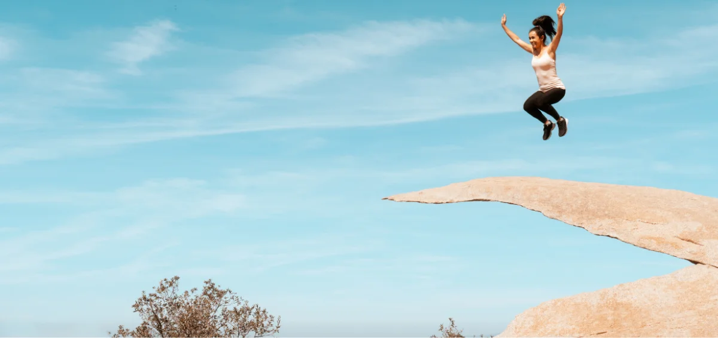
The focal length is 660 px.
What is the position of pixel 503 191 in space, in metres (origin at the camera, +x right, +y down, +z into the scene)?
(2.68, 0.43, 12.24)

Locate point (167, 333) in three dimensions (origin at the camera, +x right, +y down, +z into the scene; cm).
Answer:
(-459, 395, 1583)

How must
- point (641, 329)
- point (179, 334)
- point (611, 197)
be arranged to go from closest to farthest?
point (641, 329), point (611, 197), point (179, 334)

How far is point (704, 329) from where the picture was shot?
33.4 ft

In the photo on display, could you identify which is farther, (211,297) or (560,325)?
(211,297)

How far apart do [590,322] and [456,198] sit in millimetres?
3273

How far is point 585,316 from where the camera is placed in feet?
34.8

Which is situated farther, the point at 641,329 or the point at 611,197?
the point at 611,197

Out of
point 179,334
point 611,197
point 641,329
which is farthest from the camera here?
point 179,334

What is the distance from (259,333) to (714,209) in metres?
10.0

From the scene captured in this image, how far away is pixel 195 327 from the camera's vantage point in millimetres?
15328

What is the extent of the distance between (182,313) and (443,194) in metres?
7.00

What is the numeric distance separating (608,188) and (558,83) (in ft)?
7.74

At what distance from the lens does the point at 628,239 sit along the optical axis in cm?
1109

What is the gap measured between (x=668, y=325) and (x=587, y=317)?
1.17m

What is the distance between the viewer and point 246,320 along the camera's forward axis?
15.7m

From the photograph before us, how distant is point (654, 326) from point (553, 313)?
153 centimetres

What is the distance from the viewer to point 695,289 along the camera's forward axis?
34.6ft

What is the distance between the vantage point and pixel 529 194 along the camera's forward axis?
12.1m

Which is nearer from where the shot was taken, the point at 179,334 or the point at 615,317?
the point at 615,317

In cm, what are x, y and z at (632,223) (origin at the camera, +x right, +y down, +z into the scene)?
(471, 94, 1137)

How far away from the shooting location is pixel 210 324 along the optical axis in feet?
50.6

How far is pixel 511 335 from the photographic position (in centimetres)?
1088
